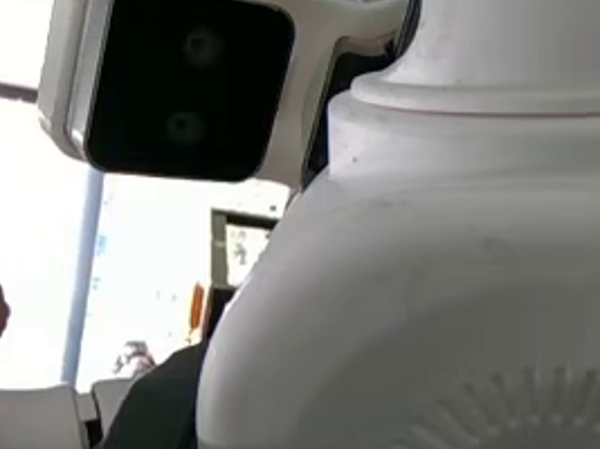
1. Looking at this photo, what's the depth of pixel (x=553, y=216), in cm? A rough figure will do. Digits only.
6
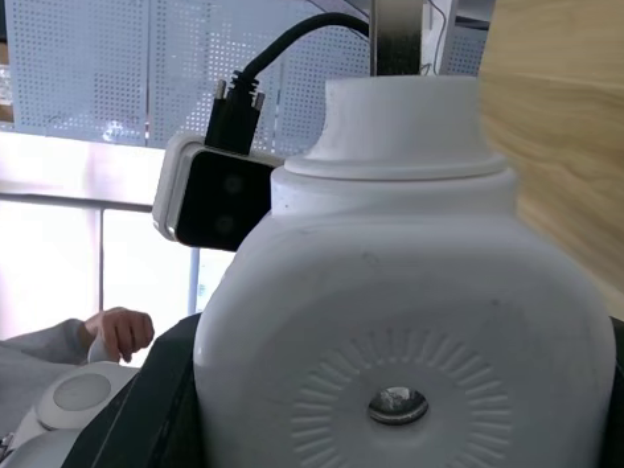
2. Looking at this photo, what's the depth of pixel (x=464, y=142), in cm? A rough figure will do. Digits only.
7
